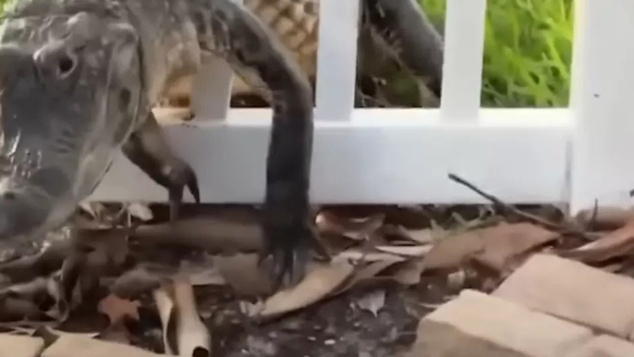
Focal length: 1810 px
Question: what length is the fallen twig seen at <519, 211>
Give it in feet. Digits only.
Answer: 0.6

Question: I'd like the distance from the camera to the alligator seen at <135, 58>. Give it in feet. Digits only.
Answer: 6.3

